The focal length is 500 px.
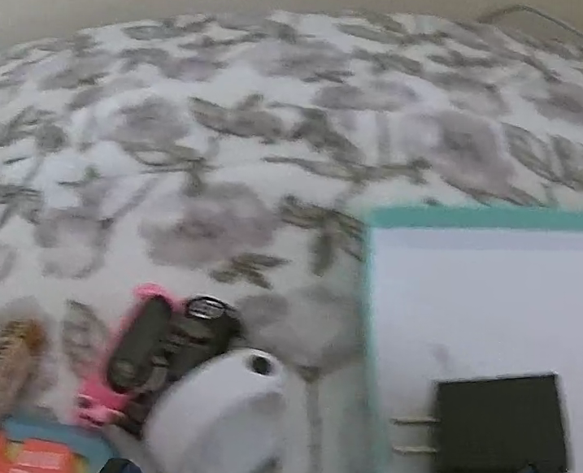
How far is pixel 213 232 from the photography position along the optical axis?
27.3cm

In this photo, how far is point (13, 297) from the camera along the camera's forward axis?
0.258m

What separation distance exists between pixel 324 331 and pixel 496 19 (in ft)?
1.313

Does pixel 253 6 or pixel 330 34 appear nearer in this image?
pixel 330 34

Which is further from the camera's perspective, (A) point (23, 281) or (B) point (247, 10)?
(B) point (247, 10)

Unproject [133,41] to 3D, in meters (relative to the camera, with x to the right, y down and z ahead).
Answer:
(-0.153, -0.195, 0.447)

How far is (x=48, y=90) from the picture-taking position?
0.409m

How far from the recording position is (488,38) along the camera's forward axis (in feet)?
1.344

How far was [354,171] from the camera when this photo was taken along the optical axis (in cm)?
28.4

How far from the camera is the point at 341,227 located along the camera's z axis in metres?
0.267

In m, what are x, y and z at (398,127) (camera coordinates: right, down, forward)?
(0.067, -0.072, 0.314)

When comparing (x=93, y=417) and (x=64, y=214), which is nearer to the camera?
(x=93, y=417)

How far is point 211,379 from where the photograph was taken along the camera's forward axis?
168 millimetres

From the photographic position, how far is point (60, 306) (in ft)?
0.821

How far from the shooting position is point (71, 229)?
0.286 m

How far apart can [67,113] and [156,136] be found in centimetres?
10.3

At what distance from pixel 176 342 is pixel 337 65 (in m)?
0.265

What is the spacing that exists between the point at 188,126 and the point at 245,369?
0.213 metres

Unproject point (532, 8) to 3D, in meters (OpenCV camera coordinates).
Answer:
(0.228, -0.237, 0.419)

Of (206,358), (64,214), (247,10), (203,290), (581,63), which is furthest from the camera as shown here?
(247,10)

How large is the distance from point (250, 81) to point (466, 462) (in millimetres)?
306

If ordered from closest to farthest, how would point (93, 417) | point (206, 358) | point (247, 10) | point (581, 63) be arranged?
point (93, 417) → point (206, 358) → point (581, 63) → point (247, 10)

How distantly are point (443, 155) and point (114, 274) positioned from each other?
0.678ft
